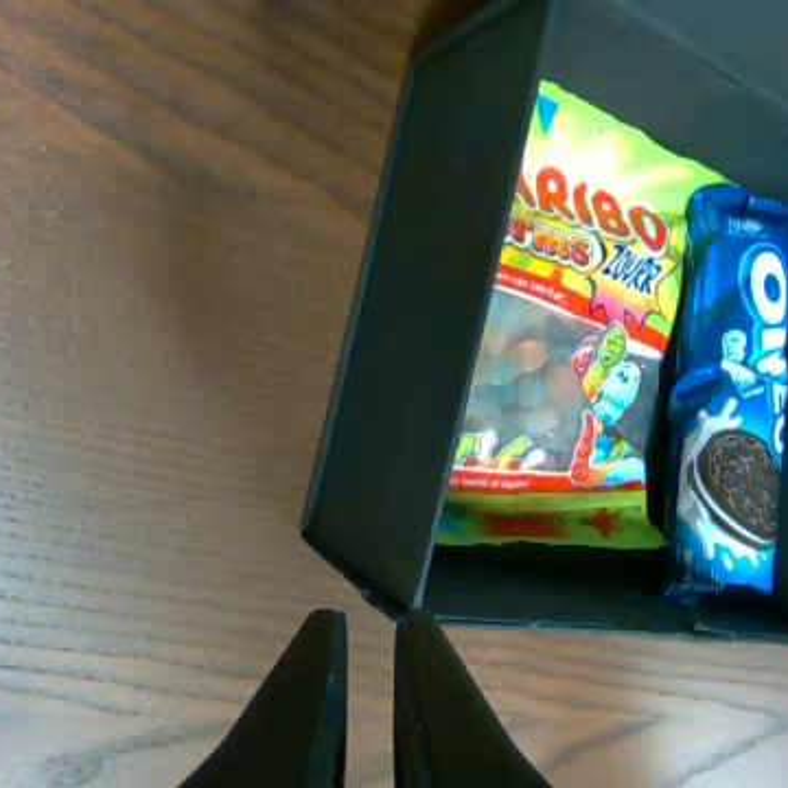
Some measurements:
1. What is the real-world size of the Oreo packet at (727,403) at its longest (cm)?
~16.5cm.
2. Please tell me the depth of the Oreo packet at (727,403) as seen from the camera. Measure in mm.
~289mm.
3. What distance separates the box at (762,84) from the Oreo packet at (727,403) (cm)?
~12.3cm.
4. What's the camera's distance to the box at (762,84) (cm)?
~22.6cm.
